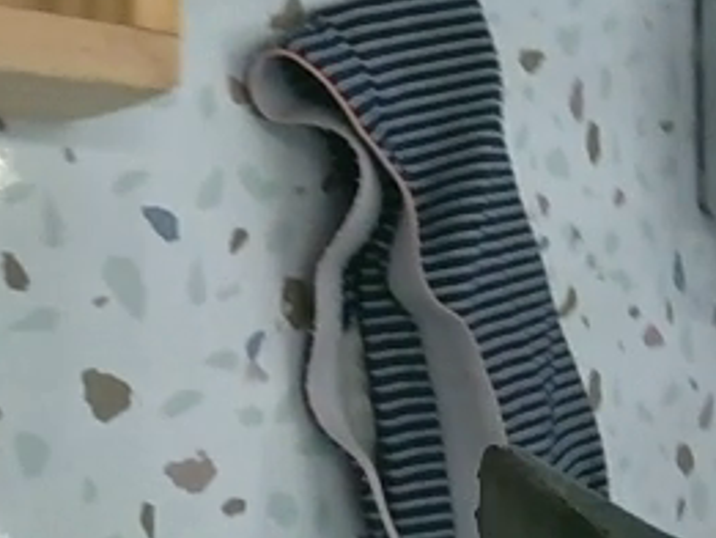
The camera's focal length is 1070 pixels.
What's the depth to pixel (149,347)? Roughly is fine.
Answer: 34 centimeters
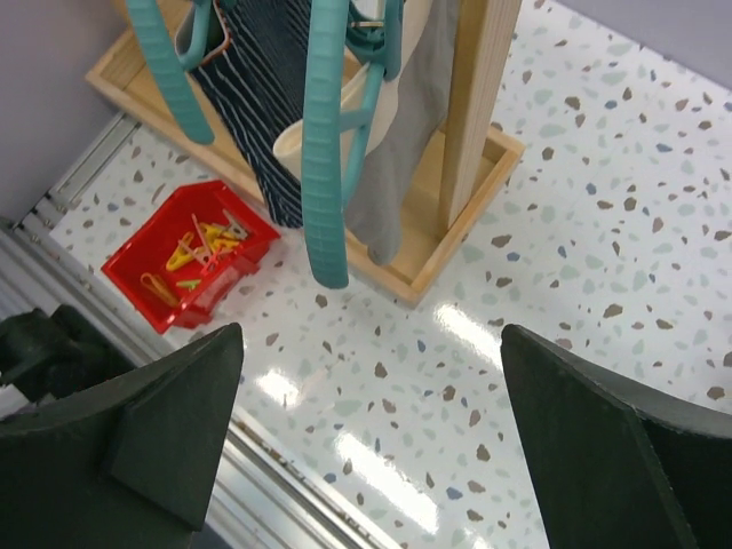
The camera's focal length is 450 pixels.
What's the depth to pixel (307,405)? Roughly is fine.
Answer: 56 centimeters
